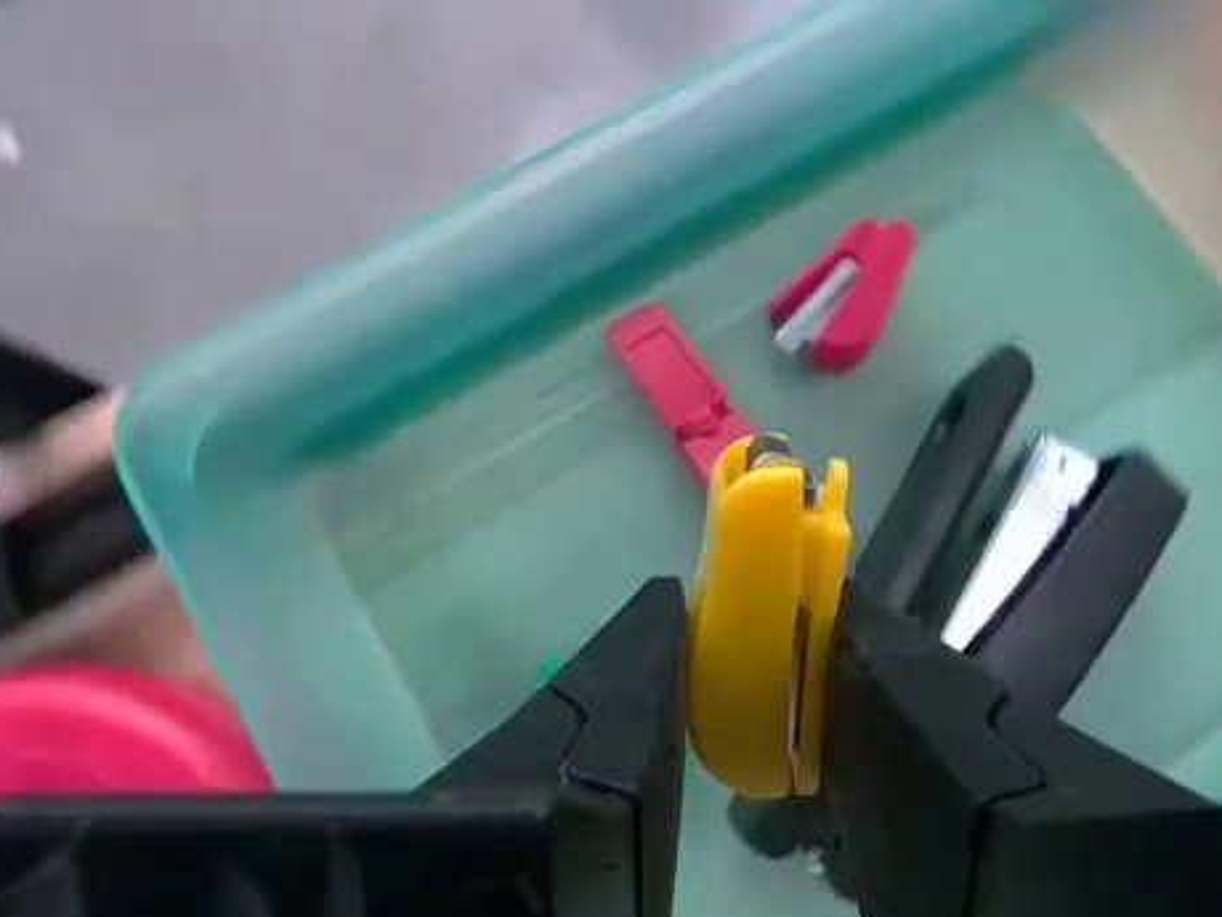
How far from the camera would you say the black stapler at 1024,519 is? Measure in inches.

7.4

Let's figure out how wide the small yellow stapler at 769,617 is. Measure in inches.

0.6

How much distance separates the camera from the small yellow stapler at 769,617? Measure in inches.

3.6

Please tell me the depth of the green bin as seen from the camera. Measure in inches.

7.5

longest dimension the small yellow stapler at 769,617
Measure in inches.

1.5

